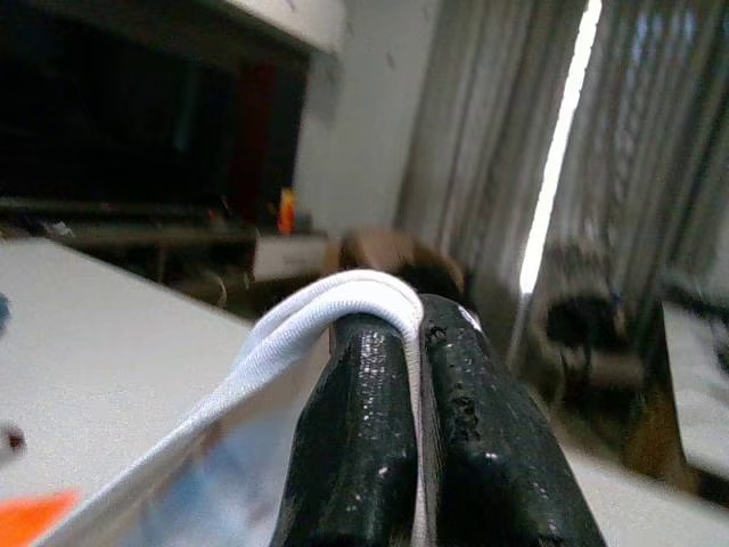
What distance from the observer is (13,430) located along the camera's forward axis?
454mm

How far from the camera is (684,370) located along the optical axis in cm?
108.1

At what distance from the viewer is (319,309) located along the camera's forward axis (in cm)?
8.9

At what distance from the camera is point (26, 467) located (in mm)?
411

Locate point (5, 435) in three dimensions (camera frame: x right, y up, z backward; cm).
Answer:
(-34.7, -16.1, -44.4)

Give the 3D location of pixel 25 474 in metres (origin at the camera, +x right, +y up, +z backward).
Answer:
(-0.297, -0.180, -0.403)

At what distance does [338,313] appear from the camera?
0.09 metres

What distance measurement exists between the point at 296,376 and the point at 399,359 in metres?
0.04

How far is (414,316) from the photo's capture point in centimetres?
8.6

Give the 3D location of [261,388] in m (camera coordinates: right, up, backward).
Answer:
(-0.023, -0.027, -0.103)

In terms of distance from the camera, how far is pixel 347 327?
0.09m

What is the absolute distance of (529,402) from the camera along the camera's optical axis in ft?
0.22

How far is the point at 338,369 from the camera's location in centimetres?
7.1
